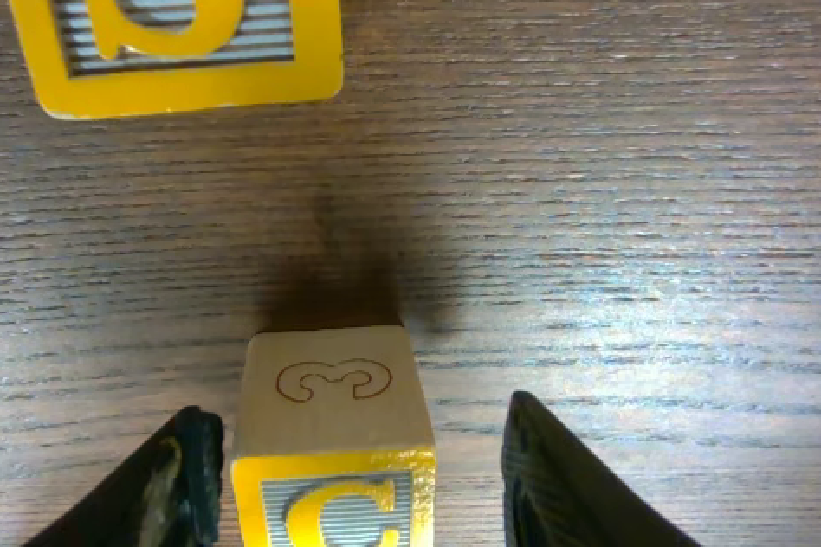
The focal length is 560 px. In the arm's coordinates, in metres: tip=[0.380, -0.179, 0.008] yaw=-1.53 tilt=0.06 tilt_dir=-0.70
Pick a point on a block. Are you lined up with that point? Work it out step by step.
Block: pixel (335, 463)
Where the gripper would land: (336, 435)
Error right in the picture ≈ -0.001 m
Error up in the picture ≈ 0.007 m (measured parallel to the ground, though from here the point appears below the landing spot)
Picture right, in the arm's axes = (cos(yaw), sin(yaw)) = (cos(-1.53), sin(-1.53)) = (0.041, -0.999)
Picture up, in the arm's axes = (-sin(yaw), cos(yaw)) = (0.999, 0.041)
Move = error right * picture right + error up * picture up = -0.001 * (0.041, -0.999) + 0.007 * (0.999, 0.041) = (0.007, 0.001) m
Target = tip + move = (0.380, -0.179) + (0.007, 0.001) = (0.387, -0.178) m
Distance to move = sqrt(0.007^2 + 0.001^2) = 0.007 m
Lined up (within 0.02 m)? 0.007 < 0.02, so yes
